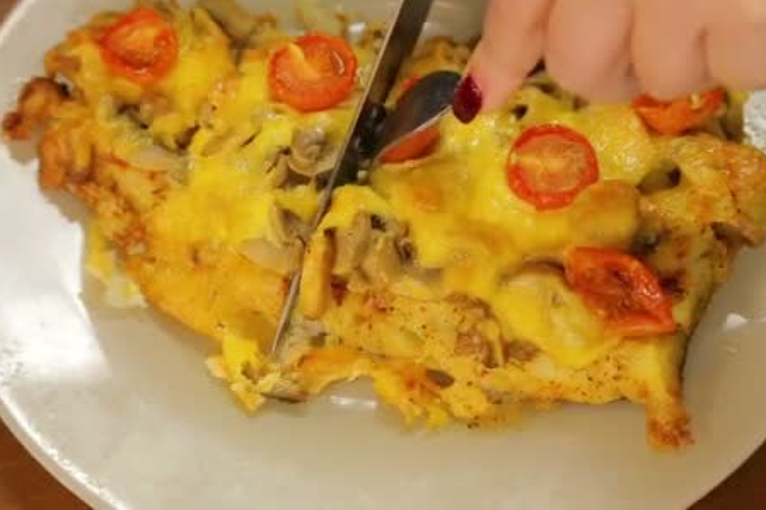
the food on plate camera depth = 569 millimetres
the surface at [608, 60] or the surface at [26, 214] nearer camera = the surface at [608, 60]
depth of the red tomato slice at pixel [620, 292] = 550 millimetres
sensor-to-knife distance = 586 millimetres
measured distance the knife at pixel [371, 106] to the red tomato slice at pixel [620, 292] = 99 millimetres
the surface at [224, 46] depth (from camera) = 610 millimetres
